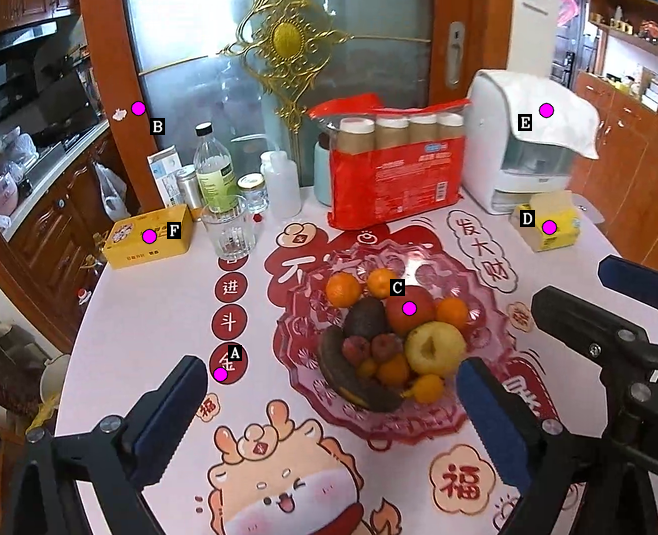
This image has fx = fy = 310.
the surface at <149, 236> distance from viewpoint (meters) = 0.508
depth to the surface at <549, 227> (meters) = 0.482
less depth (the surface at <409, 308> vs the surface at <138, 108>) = surface at <409, 308>
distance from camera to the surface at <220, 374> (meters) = 0.372
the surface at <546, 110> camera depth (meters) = 0.404
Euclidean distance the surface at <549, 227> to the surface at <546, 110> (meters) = 0.224
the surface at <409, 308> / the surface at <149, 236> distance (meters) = 0.470
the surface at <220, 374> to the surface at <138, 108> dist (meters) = 0.530
